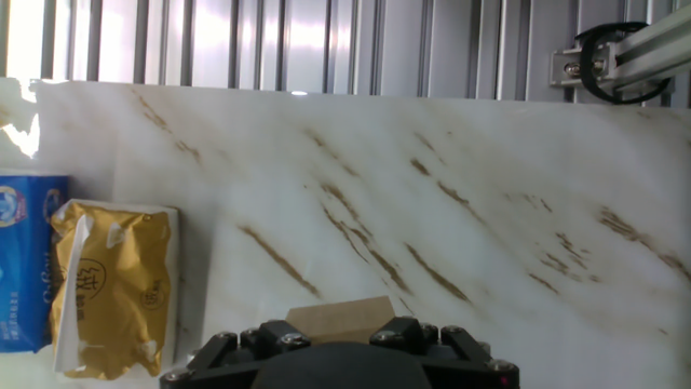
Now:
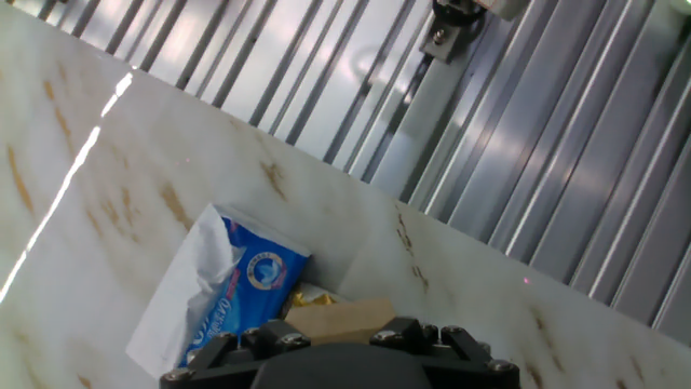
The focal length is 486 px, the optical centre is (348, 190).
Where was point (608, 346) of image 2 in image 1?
[389, 133]
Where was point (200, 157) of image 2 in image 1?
out of view
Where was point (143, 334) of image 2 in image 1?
out of view
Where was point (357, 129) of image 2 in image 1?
[62, 30]
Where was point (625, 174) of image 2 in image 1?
out of view
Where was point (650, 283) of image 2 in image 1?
[406, 56]
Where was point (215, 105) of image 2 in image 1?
out of view
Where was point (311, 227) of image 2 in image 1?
[59, 150]
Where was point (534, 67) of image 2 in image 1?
out of view
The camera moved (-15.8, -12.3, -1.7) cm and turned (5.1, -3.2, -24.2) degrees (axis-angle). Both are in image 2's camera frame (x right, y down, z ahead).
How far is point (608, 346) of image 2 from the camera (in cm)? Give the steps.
Same point in image 1: (389, 133)
Lens distortion: small
With the camera's turn undone = (389, 133) rotated by (-5.1, 3.2, 24.2) degrees = (426, 202)
Disparity in x = 426 - 608 = -182 px
Pixels from centre = 426 - 348 = 78 px
Depth = (focal length × move right - pixels from centre × move ahead) / disparity = (486 × (-15.8) - 78 × (-1.7)) / (-182) = (-7678.8 - (-132.6)) / (-182) = -7546.2 / (-182) = 41.5 cm
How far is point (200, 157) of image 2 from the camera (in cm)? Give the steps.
Same point in image 1: out of view, so can't triangulate
Estimated depth ≈ 45.6 cm
